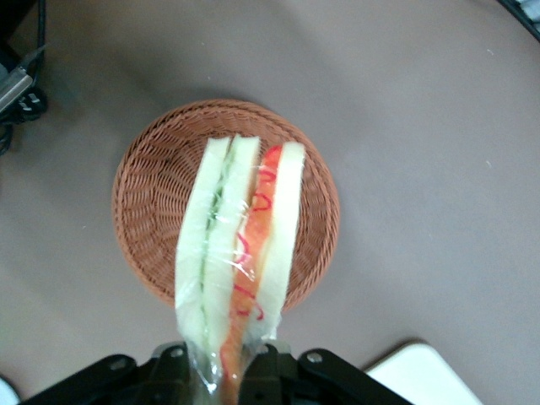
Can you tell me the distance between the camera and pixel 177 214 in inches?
17.99

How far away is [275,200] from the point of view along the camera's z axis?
0.513 feet

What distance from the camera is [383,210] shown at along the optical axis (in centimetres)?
45.1

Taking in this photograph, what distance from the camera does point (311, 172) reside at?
1.295ft

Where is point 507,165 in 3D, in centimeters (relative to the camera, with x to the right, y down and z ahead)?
(30.8, -5.4, 42.6)

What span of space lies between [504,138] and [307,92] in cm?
26.1

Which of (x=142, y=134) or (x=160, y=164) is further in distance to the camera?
(x=160, y=164)

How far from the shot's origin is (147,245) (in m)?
0.456

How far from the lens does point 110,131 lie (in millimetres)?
455

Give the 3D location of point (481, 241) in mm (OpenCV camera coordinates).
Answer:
(290, 49, 451)

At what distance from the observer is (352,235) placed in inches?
18.20

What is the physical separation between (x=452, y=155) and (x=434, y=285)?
186 millimetres

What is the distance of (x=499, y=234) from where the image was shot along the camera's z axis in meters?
0.447

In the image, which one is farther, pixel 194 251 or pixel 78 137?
pixel 78 137

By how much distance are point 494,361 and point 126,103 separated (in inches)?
25.73

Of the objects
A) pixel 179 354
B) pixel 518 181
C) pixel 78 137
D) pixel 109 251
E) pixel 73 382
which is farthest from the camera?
pixel 109 251

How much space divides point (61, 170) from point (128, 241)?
0.511 ft

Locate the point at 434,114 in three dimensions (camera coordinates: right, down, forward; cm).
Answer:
(20.9, -11.9, 41.9)

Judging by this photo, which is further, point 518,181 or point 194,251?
point 518,181

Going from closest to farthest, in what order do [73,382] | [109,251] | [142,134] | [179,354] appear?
[73,382]
[179,354]
[142,134]
[109,251]

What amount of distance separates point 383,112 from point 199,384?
0.393m

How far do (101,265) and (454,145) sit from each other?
1.756 ft

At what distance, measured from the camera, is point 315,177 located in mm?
393
